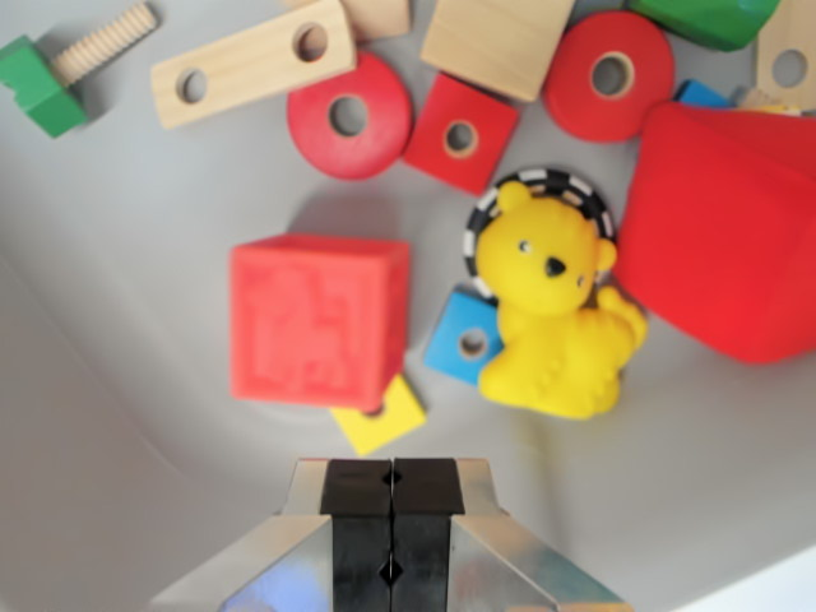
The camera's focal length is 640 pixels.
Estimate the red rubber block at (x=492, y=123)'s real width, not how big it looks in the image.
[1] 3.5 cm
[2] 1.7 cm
1
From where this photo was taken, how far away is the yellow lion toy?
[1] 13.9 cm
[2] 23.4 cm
2
